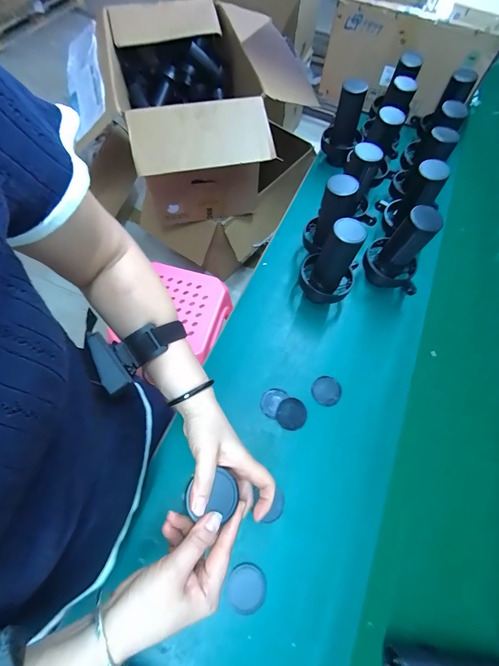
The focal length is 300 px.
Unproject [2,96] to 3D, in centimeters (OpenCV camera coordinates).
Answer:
(-13.8, -13.2, 16.9)

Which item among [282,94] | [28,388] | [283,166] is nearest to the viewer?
[28,388]

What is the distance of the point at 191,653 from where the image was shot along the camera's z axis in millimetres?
373

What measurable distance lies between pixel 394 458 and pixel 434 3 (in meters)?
1.026

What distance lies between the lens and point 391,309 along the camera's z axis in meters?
0.609

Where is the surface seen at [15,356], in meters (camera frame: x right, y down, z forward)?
(-0.114, 0.012, 0.148)

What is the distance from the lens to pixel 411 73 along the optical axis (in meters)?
0.692

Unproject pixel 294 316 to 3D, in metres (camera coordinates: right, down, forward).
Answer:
(0.087, -0.033, 0.589)

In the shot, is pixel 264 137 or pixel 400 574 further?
pixel 264 137

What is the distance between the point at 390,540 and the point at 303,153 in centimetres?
144.3

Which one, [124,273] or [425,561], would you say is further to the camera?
[425,561]

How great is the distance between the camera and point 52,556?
23.1 cm

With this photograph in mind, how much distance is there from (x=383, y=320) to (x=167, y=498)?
1.633 ft

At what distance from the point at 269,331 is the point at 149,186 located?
29.51 inches

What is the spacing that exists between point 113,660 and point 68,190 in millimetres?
349

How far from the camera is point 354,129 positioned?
2.377 feet

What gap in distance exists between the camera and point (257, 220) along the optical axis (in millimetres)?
1270

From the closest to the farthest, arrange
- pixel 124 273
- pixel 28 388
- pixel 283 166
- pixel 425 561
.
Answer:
1. pixel 28 388
2. pixel 124 273
3. pixel 425 561
4. pixel 283 166

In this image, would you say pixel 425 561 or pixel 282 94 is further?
pixel 282 94

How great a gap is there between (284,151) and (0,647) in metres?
1.651

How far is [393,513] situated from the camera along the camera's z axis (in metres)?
0.481

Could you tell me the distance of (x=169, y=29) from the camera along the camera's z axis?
40.50 inches

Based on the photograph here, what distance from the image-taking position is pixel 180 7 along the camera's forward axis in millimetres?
1047
